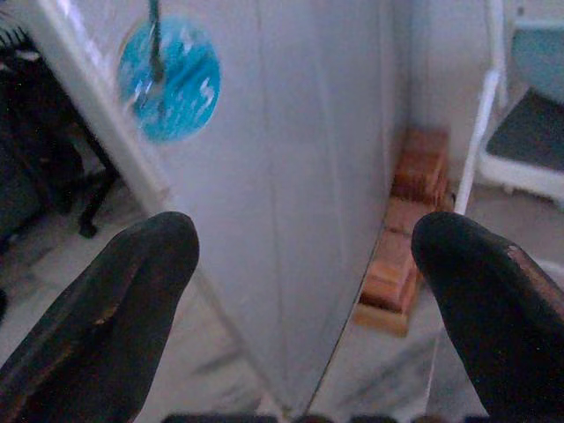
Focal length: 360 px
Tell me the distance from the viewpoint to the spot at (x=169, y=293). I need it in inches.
3.4 in.
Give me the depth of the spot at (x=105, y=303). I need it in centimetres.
6.2 cm.
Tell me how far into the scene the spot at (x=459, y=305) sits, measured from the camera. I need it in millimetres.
82 mm.
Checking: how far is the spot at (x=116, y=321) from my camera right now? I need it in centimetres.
6.3 cm.
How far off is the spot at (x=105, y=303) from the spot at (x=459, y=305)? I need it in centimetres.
7.4 cm.
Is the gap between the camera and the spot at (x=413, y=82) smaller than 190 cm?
Yes.
